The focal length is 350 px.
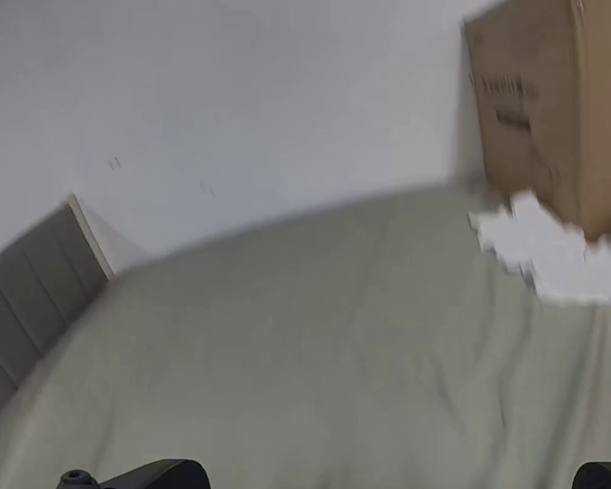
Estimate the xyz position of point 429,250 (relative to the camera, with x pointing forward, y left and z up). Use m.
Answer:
(0.690, -0.253, -0.008)

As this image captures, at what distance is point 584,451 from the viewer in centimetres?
22.8

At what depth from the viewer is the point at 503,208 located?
30.54 inches

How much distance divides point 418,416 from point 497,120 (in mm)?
831

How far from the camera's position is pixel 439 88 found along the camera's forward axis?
978 millimetres

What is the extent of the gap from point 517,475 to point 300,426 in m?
0.27

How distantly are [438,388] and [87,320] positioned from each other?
111.7 cm

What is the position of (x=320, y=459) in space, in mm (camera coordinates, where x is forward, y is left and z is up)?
(350, -8, -242)

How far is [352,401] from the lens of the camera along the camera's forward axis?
1.349 ft

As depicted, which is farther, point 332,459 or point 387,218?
point 387,218

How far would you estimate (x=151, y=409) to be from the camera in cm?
53.0

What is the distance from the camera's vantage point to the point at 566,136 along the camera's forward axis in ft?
1.58

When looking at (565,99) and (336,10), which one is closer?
(565,99)

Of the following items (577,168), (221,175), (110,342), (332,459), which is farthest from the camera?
(221,175)

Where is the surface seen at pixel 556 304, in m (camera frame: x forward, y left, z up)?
(0.426, -0.373, -0.080)

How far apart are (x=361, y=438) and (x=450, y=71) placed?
1036 millimetres

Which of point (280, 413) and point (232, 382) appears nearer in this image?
point (280, 413)

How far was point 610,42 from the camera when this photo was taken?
34.6 cm

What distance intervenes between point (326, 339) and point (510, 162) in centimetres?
67.2

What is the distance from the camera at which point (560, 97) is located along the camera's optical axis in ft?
1.56

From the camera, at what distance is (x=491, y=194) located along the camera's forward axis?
87.9 centimetres

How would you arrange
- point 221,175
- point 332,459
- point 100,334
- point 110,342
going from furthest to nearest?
point 221,175
point 100,334
point 110,342
point 332,459

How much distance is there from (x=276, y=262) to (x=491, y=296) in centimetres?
53.3
